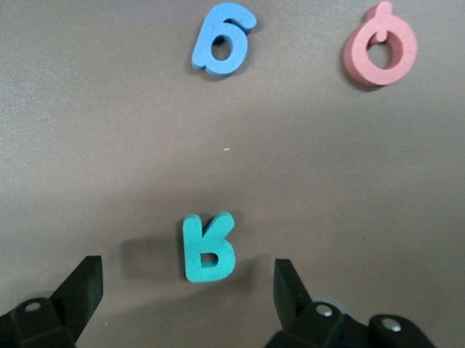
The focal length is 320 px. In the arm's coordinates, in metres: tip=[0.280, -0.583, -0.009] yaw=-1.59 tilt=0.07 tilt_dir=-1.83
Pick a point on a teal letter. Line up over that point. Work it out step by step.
Teal letter: at (208, 247)
Spot straight below the gripper: (188, 275)
Offset right in the picture ≈ 0.011 m
Offset up in the picture ≈ 0.019 m
Picture right, in the arm's axes = (cos(yaw), sin(yaw)) = (cos(-1.59), sin(-1.59)) = (-0.019, -1.000)
Picture up, in the arm's axes = (-sin(yaw), cos(yaw)) = (1.000, -0.019)
Move = offset right * picture right + offset up * picture up = 0.011 * (-0.019, -1.000) + 0.019 * (1.000, -0.019) = (0.019, -0.011) m
Target = tip + move = (0.280, -0.583) + (0.019, -0.011) = (0.299, -0.594) m
Distance to move = sqrt(0.019^2 + (-0.011)^2) = 0.022 m
Lined up to begin with (within 0.02 m)? 0.022 >= 0.02, so no
